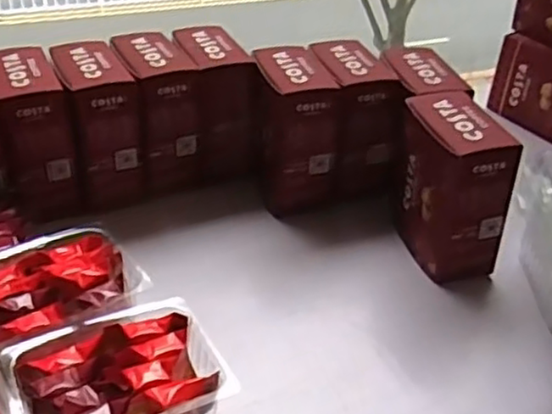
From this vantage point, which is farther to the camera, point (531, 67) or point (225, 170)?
point (531, 67)

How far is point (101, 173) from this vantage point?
57.6 cm

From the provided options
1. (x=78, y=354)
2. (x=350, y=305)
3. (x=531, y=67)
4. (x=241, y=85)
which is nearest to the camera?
(x=78, y=354)

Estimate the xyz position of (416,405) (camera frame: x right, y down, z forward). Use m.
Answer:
(0.092, 0.130, 0.446)

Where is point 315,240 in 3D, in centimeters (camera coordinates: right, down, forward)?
(3.5, 3.0, 60.1)

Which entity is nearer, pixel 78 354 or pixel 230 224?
pixel 78 354

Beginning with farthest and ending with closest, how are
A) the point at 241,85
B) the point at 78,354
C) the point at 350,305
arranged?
the point at 241,85, the point at 350,305, the point at 78,354

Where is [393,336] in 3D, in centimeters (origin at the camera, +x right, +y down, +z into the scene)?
(8.7, 9.6, 50.5)

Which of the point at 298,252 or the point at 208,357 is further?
the point at 298,252

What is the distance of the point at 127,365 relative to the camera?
1.322ft

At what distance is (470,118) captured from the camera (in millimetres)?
519

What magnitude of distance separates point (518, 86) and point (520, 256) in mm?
263

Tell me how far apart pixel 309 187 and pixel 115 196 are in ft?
0.563

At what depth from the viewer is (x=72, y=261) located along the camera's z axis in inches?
18.80

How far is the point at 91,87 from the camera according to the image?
1.746 feet

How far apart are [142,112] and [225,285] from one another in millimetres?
160

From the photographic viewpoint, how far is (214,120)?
599mm

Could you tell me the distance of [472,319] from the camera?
52.4 centimetres

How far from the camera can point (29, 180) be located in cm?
54.8

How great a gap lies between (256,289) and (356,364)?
0.387 ft

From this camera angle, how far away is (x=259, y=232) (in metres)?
0.614

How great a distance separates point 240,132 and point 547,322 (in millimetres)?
296

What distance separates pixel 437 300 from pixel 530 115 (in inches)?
12.41
